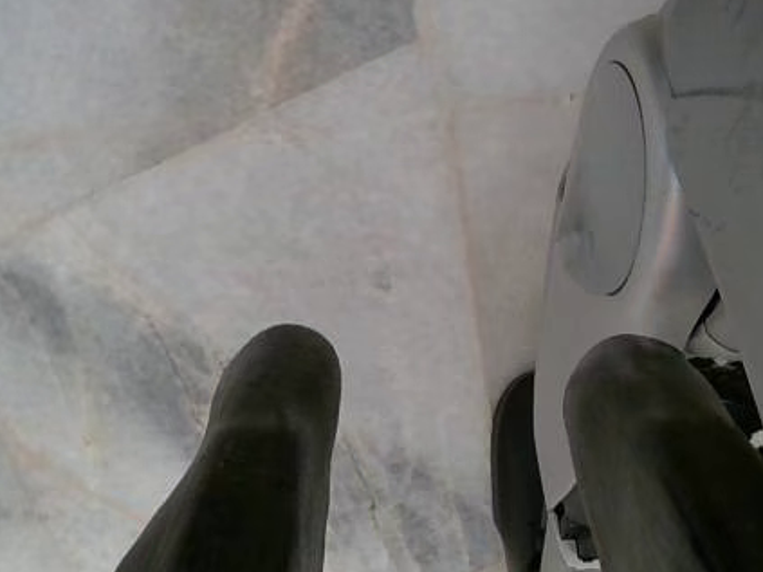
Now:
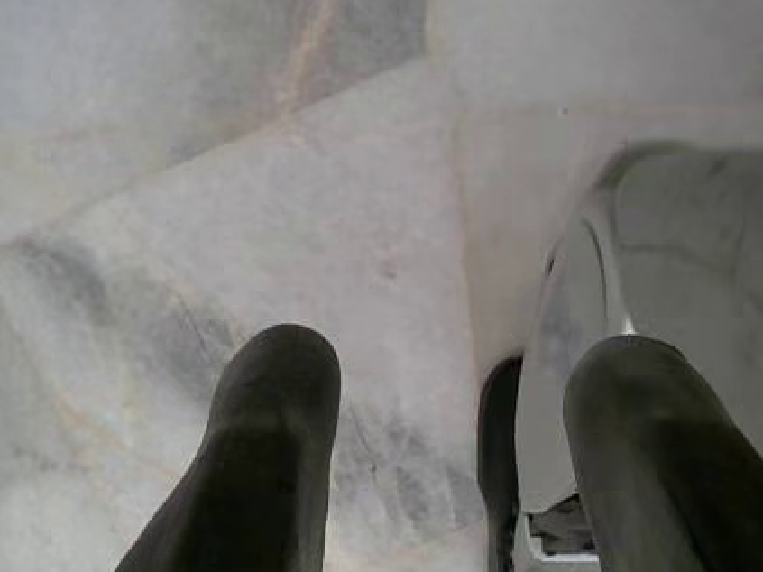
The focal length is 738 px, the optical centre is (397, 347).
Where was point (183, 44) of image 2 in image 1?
[148, 39]
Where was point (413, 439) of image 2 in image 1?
[418, 471]
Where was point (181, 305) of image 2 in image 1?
[150, 327]
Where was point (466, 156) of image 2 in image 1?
[464, 149]
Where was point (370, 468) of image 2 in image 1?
[369, 506]
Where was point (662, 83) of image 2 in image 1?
hidden
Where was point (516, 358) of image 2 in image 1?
[530, 372]
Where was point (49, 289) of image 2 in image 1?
[2, 314]
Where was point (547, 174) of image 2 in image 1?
[556, 166]
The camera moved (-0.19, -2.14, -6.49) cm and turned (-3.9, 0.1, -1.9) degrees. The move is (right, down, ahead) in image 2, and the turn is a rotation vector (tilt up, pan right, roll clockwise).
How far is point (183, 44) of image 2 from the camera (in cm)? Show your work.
Match in image 1: (148, 39)
Lens distortion: small
Without the rotation = (148, 39) rotated by (3.9, -0.1, 1.9) degrees = (150, -31)
Shift in y = -31 - 44 = -75 px
Pixels from centre = -31 - 347 = -378 px
Depth = (focal length × move down - pixels from centre × move ahead) / shift = (738 × (-2.14) - (-378) × (-6.49)) / (-75) = (-1579.32 - 2453.22) / (-75) = -4032.54 / (-75) = 53.8 cm
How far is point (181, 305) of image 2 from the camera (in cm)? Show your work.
Match in image 1: (150, 327)
Lens distortion: small
Without the rotation = (150, 327) rotated by (3.9, -0.1, 1.9) degrees = (149, 268)
Shift in y = 268 - 305 = -37 px
Pixels from centre = 268 - 347 = -79 px
Depth = (focal length × move down - pixels from centre × move ahead) / shift = (738 × (-2.14) - (-79) × (-6.49)) / (-37) = (-1579.32 - 512.71) / (-37) = -2092.03 / (-37) = 56.5 cm
